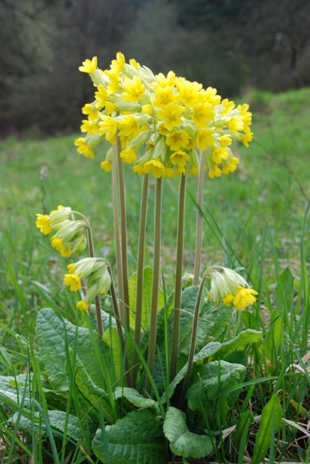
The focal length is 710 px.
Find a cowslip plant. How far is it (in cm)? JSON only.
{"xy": [150, 324], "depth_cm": 48.6}
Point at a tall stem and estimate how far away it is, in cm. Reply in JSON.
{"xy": [155, 280], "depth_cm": 47.5}
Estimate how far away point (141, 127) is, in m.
0.465
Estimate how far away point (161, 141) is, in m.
0.450
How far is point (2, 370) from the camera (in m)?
0.565
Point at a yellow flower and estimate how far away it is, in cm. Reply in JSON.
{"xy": [229, 287], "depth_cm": 45.8}
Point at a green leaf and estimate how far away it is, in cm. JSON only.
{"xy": [61, 343], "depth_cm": 52.0}
